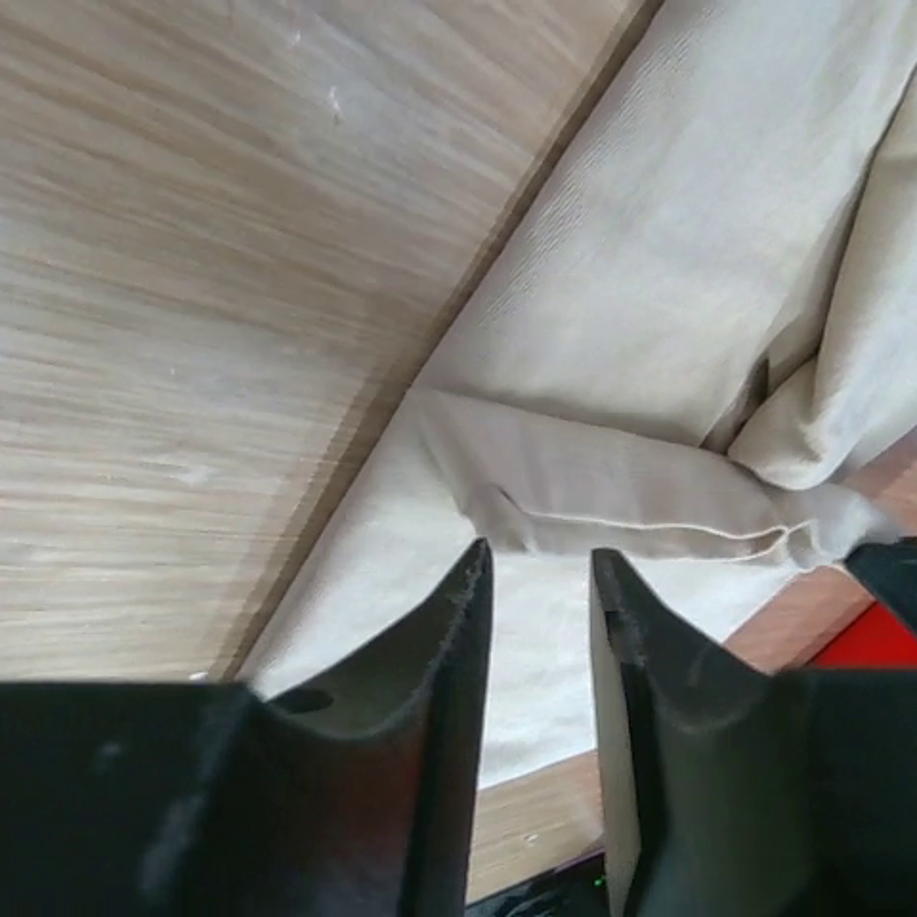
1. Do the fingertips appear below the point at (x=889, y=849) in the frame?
no
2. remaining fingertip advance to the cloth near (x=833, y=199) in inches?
3.4
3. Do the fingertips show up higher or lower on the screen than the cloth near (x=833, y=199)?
lower
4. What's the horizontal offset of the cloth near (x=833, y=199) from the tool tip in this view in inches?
right 2.8
